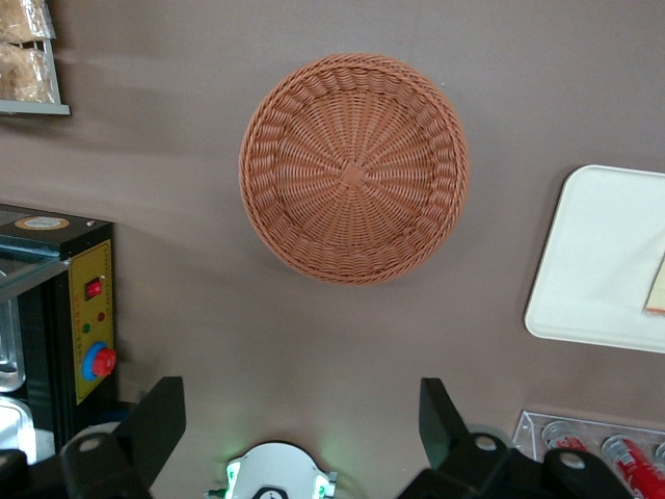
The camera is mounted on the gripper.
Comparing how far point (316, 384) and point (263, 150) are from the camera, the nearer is point (263, 150).
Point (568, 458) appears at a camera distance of 9.6 centimeters.
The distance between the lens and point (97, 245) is 56.9 centimeters.
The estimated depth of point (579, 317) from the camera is 61.7 centimeters.
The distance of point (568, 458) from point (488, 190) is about 51.5 centimeters.
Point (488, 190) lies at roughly 56.5 centimeters from the camera.
